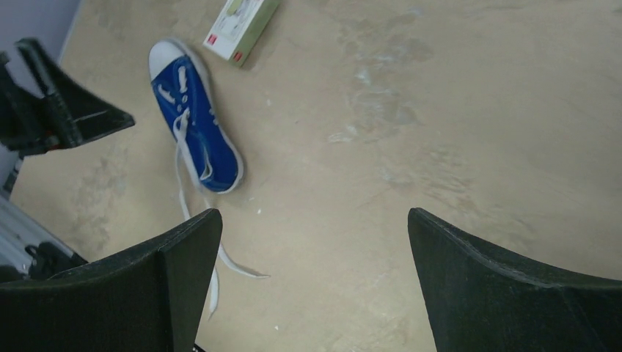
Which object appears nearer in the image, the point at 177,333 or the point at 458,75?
the point at 177,333

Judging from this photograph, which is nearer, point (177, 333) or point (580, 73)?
point (177, 333)

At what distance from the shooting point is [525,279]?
6.8 centimetres

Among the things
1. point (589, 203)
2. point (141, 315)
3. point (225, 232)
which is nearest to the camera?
point (141, 315)

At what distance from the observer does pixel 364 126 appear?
0.419m

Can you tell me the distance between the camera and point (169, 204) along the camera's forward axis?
1.642ft

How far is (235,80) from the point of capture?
47.5cm

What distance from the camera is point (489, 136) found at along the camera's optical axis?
37.8 centimetres

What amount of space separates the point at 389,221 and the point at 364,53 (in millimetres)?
224

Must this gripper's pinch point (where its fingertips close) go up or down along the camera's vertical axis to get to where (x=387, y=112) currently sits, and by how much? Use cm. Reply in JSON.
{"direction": "up", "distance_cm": 10.4}

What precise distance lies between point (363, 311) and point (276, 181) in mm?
209

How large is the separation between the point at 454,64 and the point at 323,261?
0.302m

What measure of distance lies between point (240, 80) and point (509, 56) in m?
0.356

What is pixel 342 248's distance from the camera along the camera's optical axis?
0.423 metres

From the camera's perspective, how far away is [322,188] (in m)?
0.433

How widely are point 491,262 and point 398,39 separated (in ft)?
1.286

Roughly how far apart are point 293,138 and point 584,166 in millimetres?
347

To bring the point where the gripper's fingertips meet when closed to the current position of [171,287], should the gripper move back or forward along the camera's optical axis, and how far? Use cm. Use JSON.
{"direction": "back", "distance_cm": 5.2}

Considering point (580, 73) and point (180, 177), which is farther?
point (180, 177)

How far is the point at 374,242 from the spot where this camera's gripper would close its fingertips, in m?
0.280

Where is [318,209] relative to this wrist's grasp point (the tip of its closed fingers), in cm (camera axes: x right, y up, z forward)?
(0.4, -2.3, 28.4)

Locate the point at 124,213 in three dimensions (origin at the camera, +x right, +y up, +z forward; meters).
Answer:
(-0.320, -0.054, 0.525)

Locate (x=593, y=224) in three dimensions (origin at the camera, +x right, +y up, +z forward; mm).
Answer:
(305, -48, 346)

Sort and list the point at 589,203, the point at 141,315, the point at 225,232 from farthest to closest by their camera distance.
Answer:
the point at 225,232 → the point at 589,203 → the point at 141,315

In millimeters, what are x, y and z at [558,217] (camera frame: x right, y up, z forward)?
(273, -41, 356)

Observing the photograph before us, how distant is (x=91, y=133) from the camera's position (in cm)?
32.7

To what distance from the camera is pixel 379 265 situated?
1.342 ft
